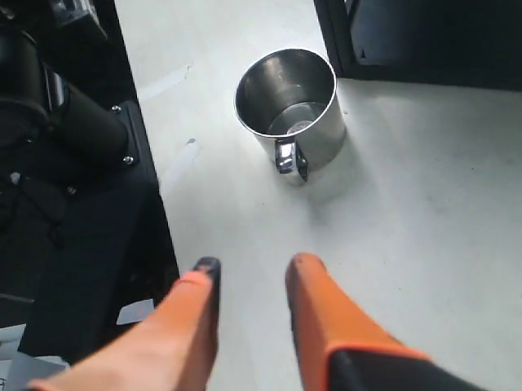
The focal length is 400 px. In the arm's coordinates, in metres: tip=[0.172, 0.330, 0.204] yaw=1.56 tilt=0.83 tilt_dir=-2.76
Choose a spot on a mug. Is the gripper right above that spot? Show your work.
Mug: at (289, 107)
Going straight down, the gripper lands at: (360, 323)
Error right in the image ~ -0.051 m
Error up in the image ~ 0.198 m
Image right, in the arm's axes = (cos(yaw), sin(yaw)) = (cos(1.56), sin(1.56)) = (0.011, 1.000)
Image up, in the arm's axes = (-sin(yaw), cos(yaw)) = (-1.000, 0.011)
Move = error right * image right + error up * image up = -0.051 * (0.011, 1.000) + 0.198 * (-1.000, 0.011) = (-0.199, -0.049) m
New position = tip + move = (0.172, 0.330) + (-0.199, -0.049) = (-0.027, 0.281) m
Length of the move = sqrt((-0.199)**2 + (-0.049)**2) = 0.205 m
Lined up (within 0.02 m)? 0.205 >= 0.02, so no
